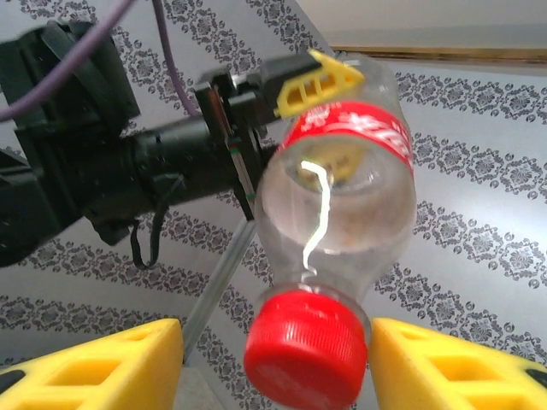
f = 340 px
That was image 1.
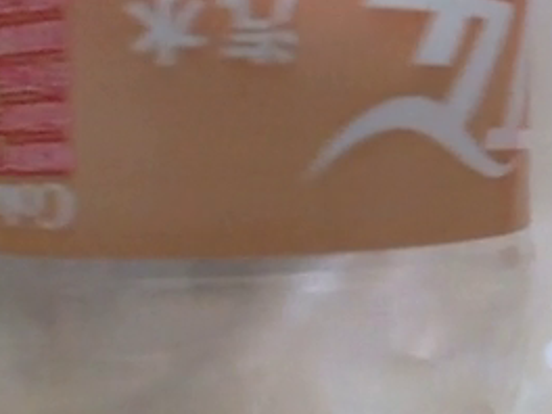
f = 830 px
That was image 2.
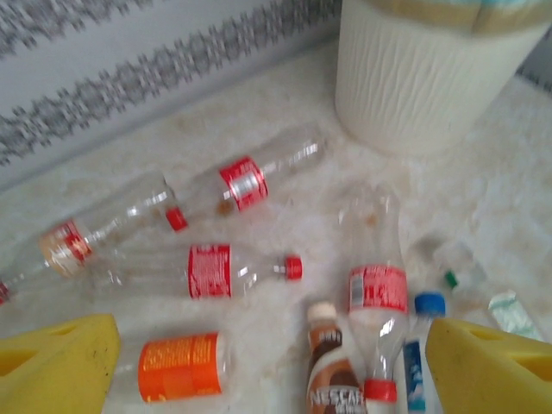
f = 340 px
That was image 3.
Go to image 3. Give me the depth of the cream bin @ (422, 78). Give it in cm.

~37.9 centimetres

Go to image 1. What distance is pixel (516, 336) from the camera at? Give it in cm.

~51.2 centimetres

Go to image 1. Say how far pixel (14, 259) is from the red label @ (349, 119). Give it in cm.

~21.5 centimetres

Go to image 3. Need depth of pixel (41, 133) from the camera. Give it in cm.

~48.3 centimetres

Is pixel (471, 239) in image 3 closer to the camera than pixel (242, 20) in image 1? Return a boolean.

true

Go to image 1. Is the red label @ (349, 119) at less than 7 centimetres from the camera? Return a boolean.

false

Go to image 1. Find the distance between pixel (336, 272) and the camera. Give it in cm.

~9.7 centimetres

